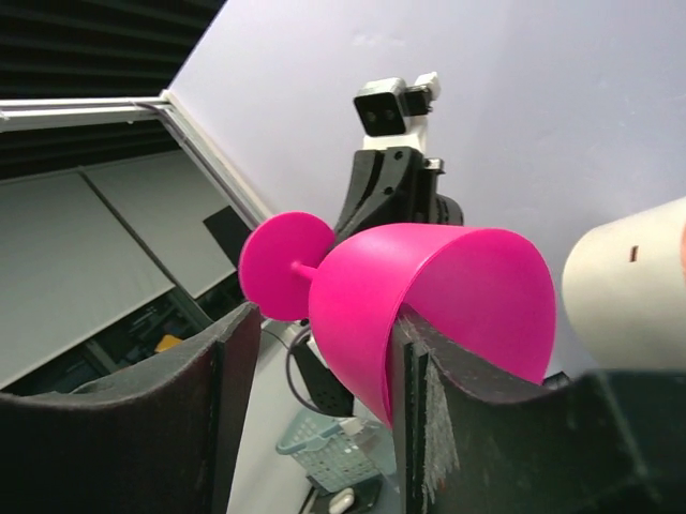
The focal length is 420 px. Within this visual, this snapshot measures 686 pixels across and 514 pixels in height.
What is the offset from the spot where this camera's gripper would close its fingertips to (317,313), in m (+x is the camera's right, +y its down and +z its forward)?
(-0.002, 0.004, 0.016)

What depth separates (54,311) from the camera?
2.530m

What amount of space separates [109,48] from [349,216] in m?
2.818

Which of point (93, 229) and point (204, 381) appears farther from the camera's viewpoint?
point (93, 229)

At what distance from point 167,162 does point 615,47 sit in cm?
375.4

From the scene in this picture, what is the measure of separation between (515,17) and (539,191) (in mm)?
267

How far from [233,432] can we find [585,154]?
0.713m

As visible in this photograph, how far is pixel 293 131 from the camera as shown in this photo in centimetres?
81.2

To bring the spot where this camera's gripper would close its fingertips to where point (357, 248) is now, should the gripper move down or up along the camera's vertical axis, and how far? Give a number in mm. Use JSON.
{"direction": "up", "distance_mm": 21}

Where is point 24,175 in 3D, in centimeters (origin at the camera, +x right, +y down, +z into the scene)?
(-214.7, -57.7, 279.9)

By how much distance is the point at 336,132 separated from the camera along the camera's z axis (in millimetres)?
782

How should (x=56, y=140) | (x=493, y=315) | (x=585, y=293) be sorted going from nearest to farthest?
(x=493, y=315), (x=585, y=293), (x=56, y=140)

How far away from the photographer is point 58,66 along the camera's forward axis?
7.369 feet

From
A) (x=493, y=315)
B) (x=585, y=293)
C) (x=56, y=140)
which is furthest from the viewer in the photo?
(x=56, y=140)

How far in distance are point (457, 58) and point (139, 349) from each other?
281.8 centimetres

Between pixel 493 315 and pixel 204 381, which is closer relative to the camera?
pixel 204 381

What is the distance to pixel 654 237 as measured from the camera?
483 mm

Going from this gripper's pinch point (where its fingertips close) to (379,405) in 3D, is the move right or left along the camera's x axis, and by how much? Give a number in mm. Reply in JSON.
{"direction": "right", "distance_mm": 20}

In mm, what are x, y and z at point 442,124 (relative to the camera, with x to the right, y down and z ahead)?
(166, -231, 712)

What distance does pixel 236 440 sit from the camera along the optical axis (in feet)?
0.360

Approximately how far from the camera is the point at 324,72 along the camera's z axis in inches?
29.53

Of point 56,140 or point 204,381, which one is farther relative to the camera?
point 56,140

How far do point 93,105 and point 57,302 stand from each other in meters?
2.358

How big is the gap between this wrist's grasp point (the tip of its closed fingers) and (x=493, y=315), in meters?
0.082

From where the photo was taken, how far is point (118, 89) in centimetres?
275.4

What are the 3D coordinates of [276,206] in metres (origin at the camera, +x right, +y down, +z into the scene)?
(-0.142, -0.115, 0.885)

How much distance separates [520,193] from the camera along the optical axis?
2.322 feet
